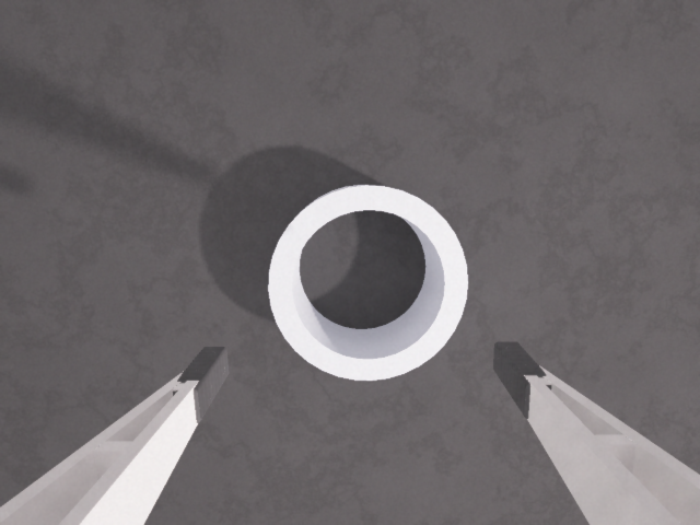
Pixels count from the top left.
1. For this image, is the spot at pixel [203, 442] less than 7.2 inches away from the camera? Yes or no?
no
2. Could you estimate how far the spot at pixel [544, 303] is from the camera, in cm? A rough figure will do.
Close to 28 centimetres.
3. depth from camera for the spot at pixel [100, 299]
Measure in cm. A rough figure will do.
Roughly 27 centimetres from the viewpoint.
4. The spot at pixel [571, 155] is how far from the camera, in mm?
I'd estimate 266 millimetres.
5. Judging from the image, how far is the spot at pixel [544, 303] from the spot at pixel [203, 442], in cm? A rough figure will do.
They're about 23 centimetres apart.
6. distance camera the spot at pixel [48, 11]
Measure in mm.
Close to 243 millimetres.
